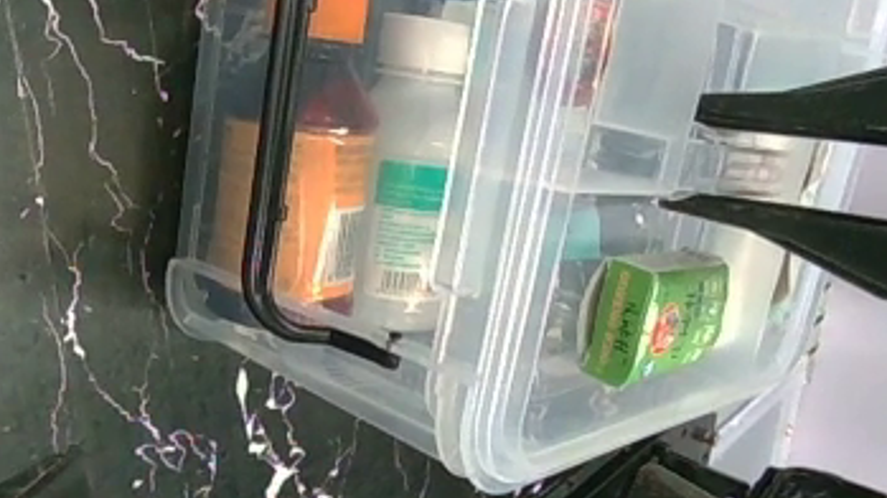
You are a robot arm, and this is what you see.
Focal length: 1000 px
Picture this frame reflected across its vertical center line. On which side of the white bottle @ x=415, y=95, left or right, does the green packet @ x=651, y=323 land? left
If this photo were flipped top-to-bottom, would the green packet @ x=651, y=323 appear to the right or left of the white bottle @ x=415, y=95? right
